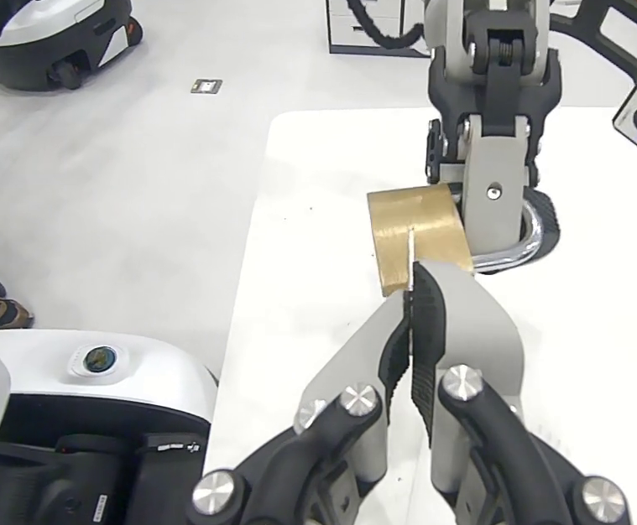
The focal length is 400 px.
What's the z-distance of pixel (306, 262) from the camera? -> About 44.0 cm
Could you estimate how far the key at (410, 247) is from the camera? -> About 14.1 cm
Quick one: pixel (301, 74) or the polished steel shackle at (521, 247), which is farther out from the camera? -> Pixel (301, 74)
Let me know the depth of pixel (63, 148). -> About 193.0 cm
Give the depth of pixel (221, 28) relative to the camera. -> About 255.6 cm
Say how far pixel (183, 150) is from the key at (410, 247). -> About 181.8 cm
